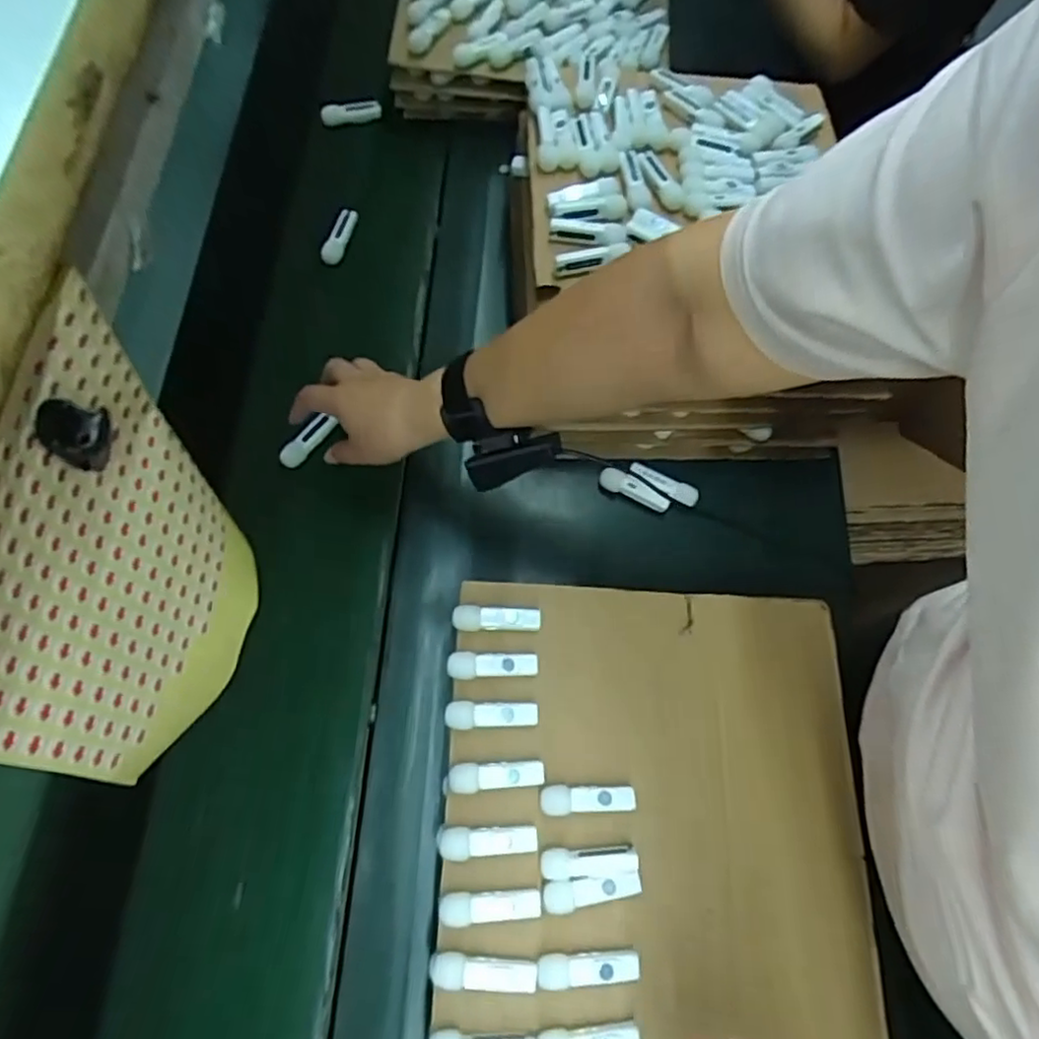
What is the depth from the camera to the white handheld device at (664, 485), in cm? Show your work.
Edge pixels: (630, 470), (699, 500)
True size parallel to the image plane ≈ 6.8 cm
Apparent size = √((699 - 630)² + (500 - 470)²) = 75 px
Focal length ≈ 650 px
Depth = focal length × true size / apparent size = 650 × 6.8 / 75 = 58.9 cm
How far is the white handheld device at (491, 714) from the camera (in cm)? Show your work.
Edge pixels: (444, 715), (538, 715)
True size parallel to the image plane ≈ 6.7 cm
Apparent size = 538 - 444 = 94 px
Depth = focal length × true size / apparent size = 650 × 6.7 / 94 = 46.3 cm
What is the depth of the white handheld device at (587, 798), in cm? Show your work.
Edge pixels: (539, 800), (635, 800)
True size parallel to the image plane ≈ 6.8 cm
Apparent size = 635 - 539 = 96 px
Depth = focal length × true size / apparent size = 650 × 6.8 / 96 = 46.0 cm
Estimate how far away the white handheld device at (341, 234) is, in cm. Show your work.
Edge pixels: (349, 208), (326, 265)
True size parallel to the image plane ≈ 6.4 cm
Apparent size = √((349 - 326)² + (265 - 208)²) = 61 px
Depth = focal length × true size / apparent size = 650 × 6.4 / 61 = 68.2 cm
